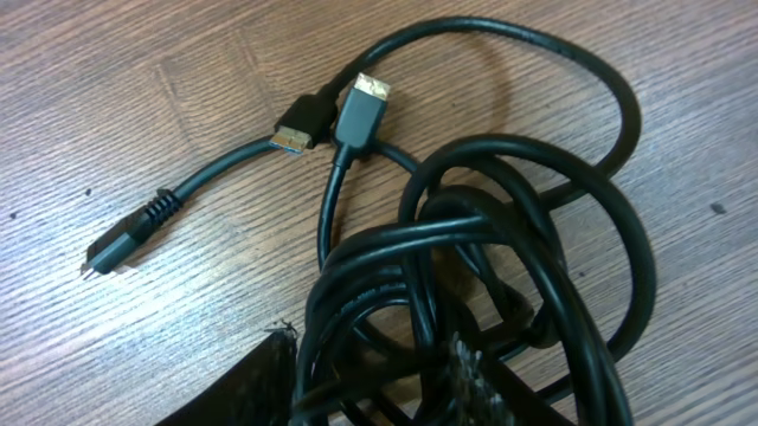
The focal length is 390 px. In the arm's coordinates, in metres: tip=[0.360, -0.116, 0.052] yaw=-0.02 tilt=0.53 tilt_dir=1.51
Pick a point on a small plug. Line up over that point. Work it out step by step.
Small plug: pixel (130, 232)
Going straight down, the gripper lands at: (374, 315)
Error right in the picture ≈ -0.092 m
Error up in the picture ≈ 0.029 m
Picture right, in the arm's axes = (cos(yaw), sin(yaw)) = (cos(-0.02), sin(-0.02)) = (1.000, -0.020)
Picture up, in the arm's axes = (-sin(yaw), cos(yaw)) = (0.020, 1.000)
Move = error right · picture right + error up · picture up = -0.092 · (1.000, -0.020) + 0.029 · (0.020, 1.000) = (-0.091, 0.031) m
New position = tip + move = (0.360, -0.116) + (-0.091, 0.031) = (0.269, -0.085) m
Length of the move = √((-0.091)² + 0.031²) = 0.096 m
Already lined up (within 0.02 m)? 0.096 ≥ 0.02, so no
